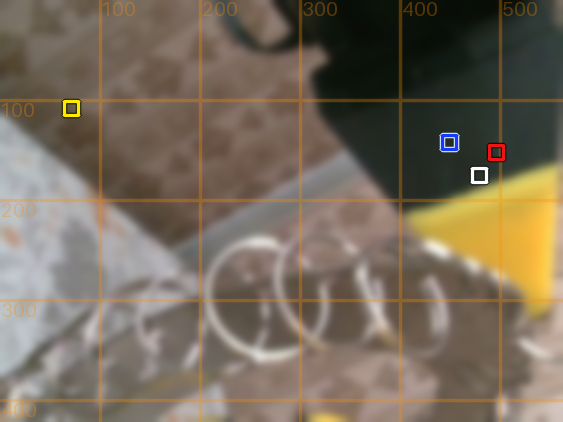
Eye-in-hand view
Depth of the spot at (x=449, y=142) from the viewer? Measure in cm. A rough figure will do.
approximately 13 cm
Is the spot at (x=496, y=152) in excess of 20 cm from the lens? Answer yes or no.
no
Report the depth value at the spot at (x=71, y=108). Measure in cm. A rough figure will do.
approximately 70 cm
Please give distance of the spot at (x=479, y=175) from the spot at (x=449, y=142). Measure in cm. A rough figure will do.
approximately 1 cm
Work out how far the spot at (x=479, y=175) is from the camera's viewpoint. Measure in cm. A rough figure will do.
approximately 12 cm
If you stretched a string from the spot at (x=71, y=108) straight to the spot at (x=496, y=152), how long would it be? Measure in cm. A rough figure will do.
approximately 68 cm
